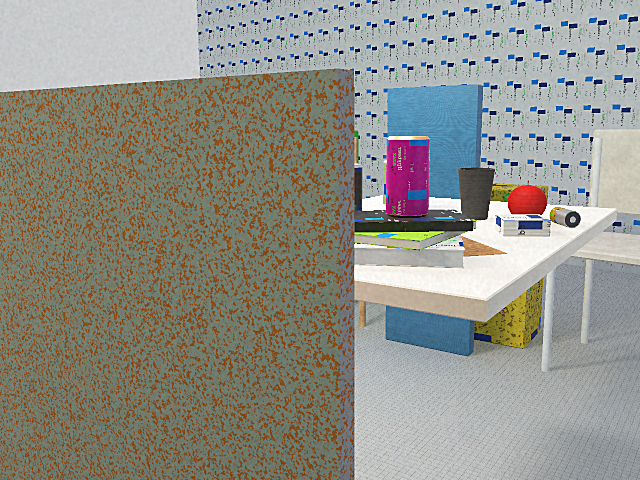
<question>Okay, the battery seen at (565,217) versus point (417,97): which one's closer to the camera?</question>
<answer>the battery seen at (565,217)</answer>
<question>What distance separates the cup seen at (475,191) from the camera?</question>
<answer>1246 millimeters</answer>
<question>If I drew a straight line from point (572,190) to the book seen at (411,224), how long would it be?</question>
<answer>3229 millimeters</answer>
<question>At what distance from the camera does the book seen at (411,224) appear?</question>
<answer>904 millimeters</answer>
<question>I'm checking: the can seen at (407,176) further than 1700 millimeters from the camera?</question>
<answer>no</answer>
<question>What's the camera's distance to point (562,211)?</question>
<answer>1169 millimeters</answer>
